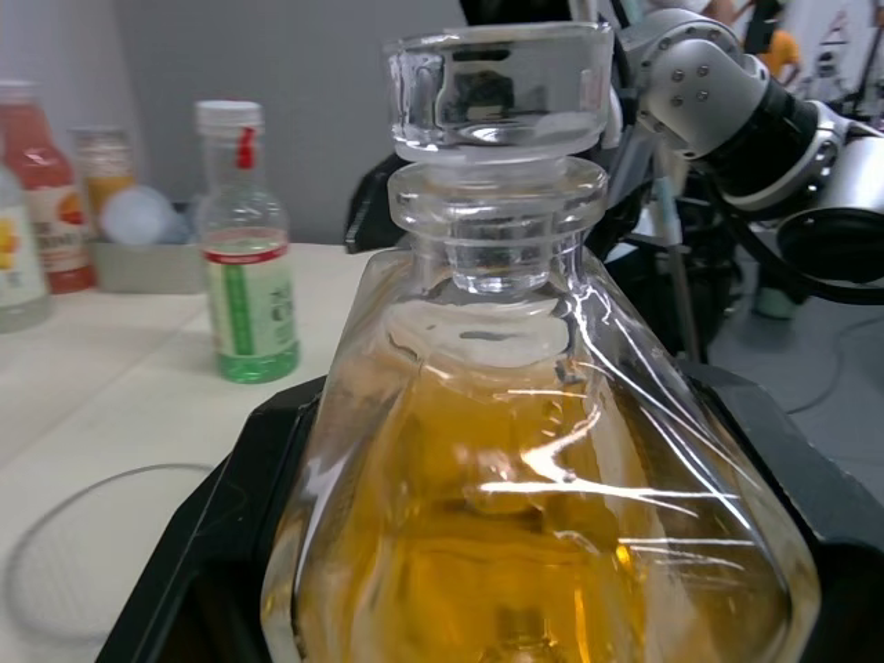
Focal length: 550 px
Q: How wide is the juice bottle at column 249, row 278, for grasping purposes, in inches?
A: ~2.3 in
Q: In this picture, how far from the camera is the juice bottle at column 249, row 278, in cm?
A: ~38.0 cm
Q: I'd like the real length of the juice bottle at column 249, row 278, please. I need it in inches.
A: ~7.7 in
